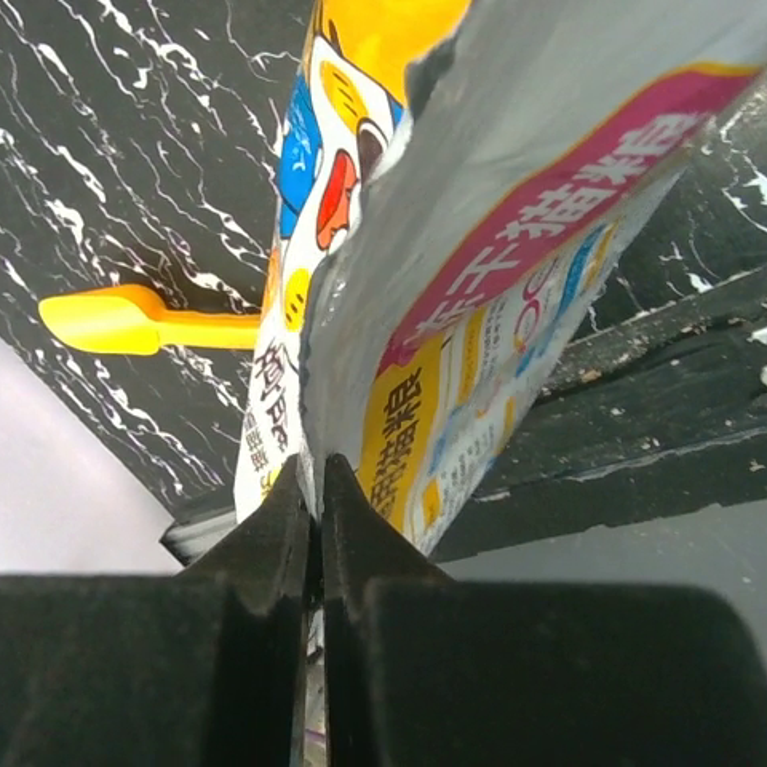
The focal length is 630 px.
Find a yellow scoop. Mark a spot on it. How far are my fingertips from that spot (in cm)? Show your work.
Where the fingertips would meet: pixel (319, 473), depth ≈ 14.9 cm
Yellow scoop: pixel (123, 318), depth ≈ 50.5 cm
Forward = object depth − fingertip depth = 50.5 − 14.9 = 35.6 cm
Right of the fingertips ≈ -16.1 cm
Down from the fingertips ≈ -7.7 cm
Distance = √(forward² + right² + down²) = √(35.6² + (-16.1)² + (-7.7)²) = 39.8 cm
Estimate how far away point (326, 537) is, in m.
0.097
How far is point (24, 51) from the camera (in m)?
0.450
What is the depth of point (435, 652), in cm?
3.1
